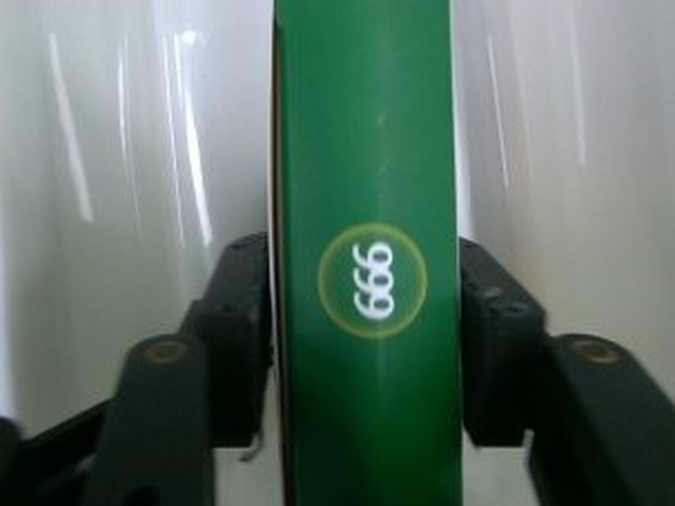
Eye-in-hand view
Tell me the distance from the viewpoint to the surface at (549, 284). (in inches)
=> About 9.0 in
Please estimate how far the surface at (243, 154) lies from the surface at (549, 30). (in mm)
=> About 155 mm
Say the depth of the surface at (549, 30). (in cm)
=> About 23.1 cm
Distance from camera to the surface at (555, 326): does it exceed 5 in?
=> Yes
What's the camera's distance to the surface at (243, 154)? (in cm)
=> About 21.2 cm
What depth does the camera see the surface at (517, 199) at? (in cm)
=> About 22.7 cm
